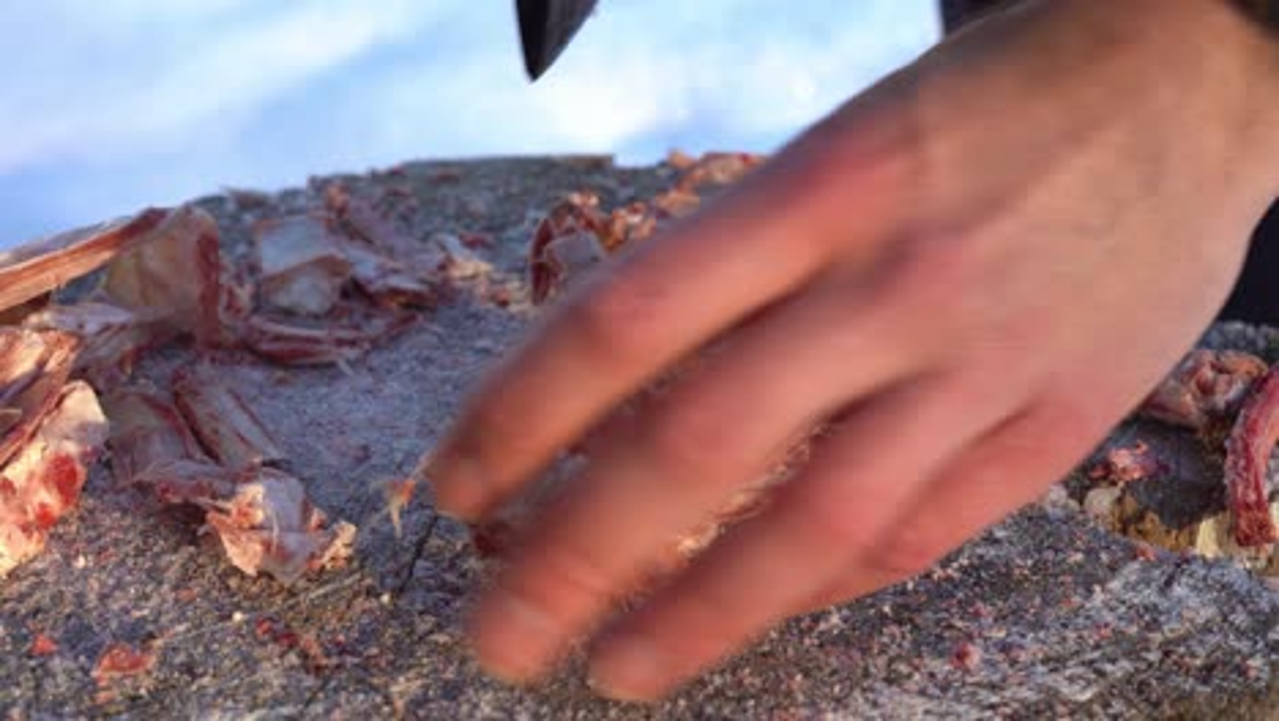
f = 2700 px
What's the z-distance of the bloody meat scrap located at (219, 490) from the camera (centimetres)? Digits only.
54.1

